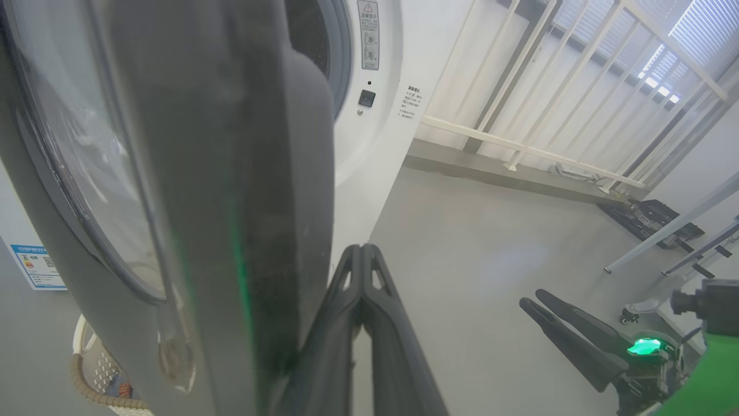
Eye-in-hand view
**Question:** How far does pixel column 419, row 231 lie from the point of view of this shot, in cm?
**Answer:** 105.8 centimetres.

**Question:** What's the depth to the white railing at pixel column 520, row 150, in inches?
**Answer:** 64.1 inches.

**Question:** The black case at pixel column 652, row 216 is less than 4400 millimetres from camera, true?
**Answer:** Yes.

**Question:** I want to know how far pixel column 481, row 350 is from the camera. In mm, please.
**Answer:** 705 millimetres.

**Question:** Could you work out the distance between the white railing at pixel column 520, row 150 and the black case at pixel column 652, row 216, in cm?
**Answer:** 106.4 centimetres.

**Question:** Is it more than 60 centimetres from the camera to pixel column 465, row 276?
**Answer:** Yes.

